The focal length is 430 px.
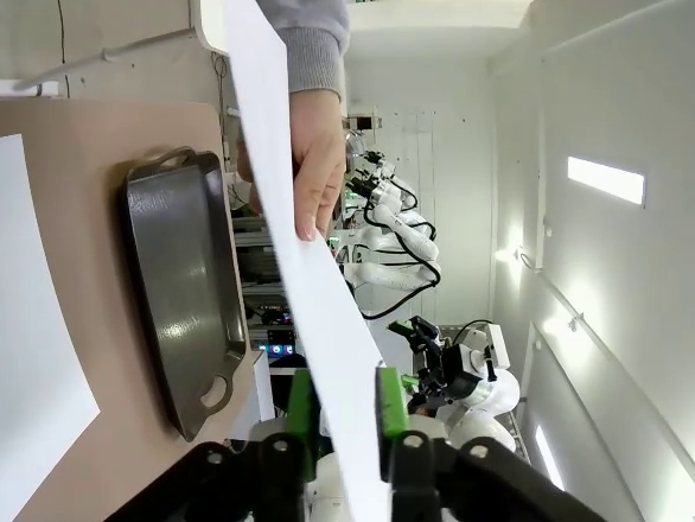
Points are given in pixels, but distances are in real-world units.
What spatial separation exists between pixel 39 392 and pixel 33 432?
39 mm

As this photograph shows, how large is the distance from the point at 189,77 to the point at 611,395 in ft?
11.460

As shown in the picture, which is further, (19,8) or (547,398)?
(547,398)

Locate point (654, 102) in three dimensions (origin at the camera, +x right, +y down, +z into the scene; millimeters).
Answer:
(1671, -848, 1781)

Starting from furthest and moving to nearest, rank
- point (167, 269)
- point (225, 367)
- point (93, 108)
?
point (225, 367) > point (167, 269) > point (93, 108)

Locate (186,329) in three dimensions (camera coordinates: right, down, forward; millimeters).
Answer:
(-244, 105, 615)

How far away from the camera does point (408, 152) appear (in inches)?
208.76

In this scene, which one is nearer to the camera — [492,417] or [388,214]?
[492,417]

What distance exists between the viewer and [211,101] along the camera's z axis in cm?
283.2

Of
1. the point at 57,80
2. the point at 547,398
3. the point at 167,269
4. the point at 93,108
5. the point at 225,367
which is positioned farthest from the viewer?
the point at 547,398

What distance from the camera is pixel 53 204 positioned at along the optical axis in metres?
0.345

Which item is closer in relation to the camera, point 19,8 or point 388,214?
point 19,8

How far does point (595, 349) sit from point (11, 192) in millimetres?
3276

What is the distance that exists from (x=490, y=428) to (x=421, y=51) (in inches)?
177.17

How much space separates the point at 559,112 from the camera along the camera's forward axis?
3.133 meters

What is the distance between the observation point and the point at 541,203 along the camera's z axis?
3774 millimetres

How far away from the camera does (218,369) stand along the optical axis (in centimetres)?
72.6

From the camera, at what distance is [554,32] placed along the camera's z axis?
2.796 m

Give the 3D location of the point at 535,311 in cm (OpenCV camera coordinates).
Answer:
(195.6, 52.7, 414.1)

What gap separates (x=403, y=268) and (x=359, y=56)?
125.86 inches

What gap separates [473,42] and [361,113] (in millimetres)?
1600

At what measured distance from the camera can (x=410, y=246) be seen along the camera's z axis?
2206 mm

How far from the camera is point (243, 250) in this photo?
9.112ft
